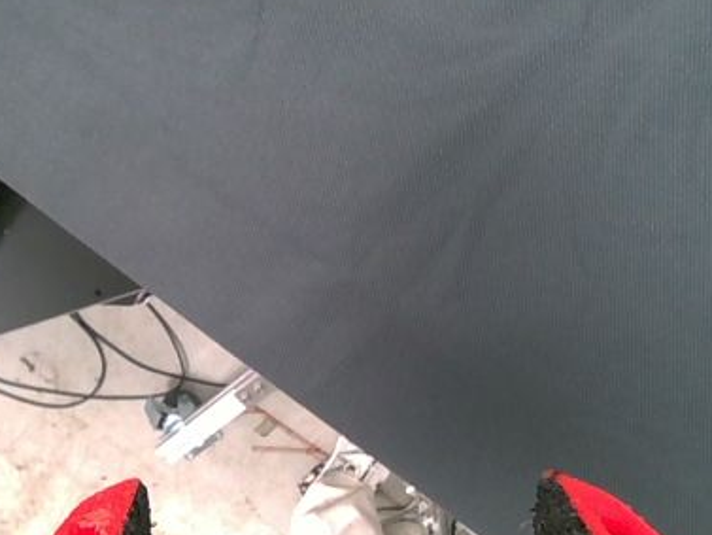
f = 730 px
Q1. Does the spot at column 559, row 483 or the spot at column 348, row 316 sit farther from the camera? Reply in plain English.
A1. Of the spot at column 559, row 483 and the spot at column 348, row 316, the more distant from the viewpoint is the spot at column 348, row 316.

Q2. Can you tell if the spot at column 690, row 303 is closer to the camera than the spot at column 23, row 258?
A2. Yes

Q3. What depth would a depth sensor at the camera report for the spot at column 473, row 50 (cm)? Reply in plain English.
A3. Relative to the camera, the spot at column 473, row 50 sits at a depth of 21.1 centimetres.

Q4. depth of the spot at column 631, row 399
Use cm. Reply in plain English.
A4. The estimated depth of the spot at column 631, row 399 from the camera is 25.7 centimetres.

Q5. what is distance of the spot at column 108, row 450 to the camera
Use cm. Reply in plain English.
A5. The depth of the spot at column 108, row 450 is 144.1 centimetres.

